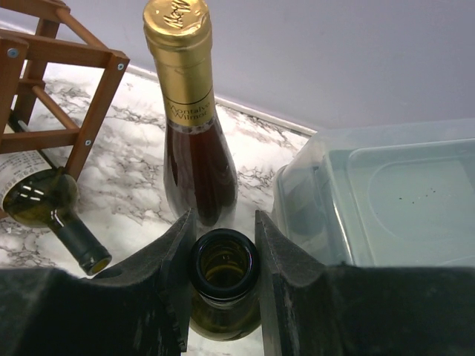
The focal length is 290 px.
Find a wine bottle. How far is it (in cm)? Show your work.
Location: (38, 194)
Edges: (40, 227), (75, 182)
Span in the image = √((75 − 40)² + (227 − 182)²) = 57 px
Physical span ≈ 6.0 cm
Depth = focal length × physical span / span in the image = 290 × 6.0 / 57 = 30.5 cm
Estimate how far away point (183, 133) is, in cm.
17.7
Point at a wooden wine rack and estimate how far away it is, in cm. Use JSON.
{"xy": [40, 48], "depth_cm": 24.5}
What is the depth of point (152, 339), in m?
0.07
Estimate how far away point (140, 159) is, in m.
0.45
